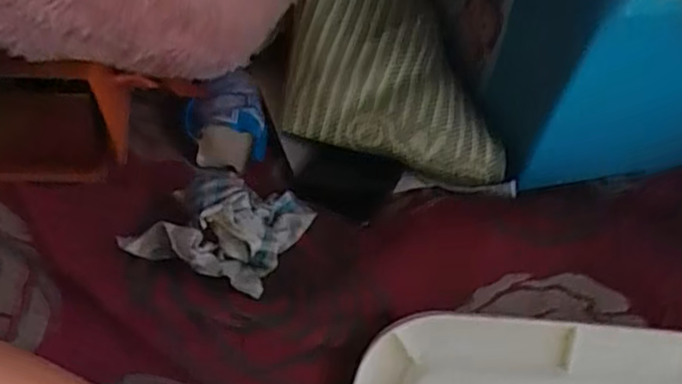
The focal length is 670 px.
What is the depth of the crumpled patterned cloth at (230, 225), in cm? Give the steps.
Edge pixels: (115, 238), (263, 291)
True span ≈ 11.9 cm
Span in the image = sqrt((263 - 115)^2 + (291 - 238)^2) = 157 px
Distance from the camera = focal length * true span / span in the image = 670 * 11.9 / 157 = 50.8 cm
